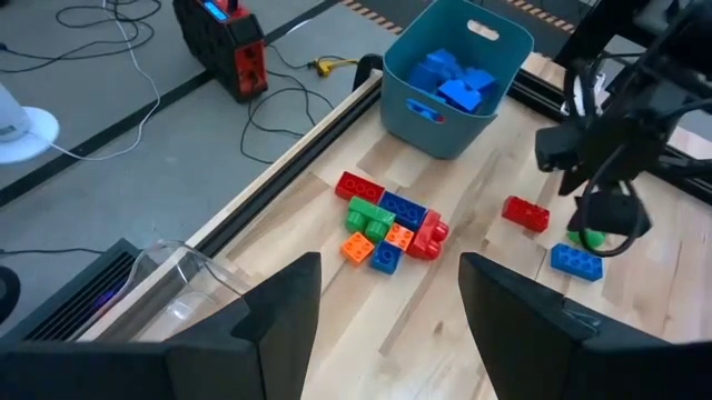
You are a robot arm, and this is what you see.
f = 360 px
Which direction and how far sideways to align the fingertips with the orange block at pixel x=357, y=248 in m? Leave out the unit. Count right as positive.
-0.013
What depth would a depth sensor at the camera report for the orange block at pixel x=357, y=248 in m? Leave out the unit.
0.462
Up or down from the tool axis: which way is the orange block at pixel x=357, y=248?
down
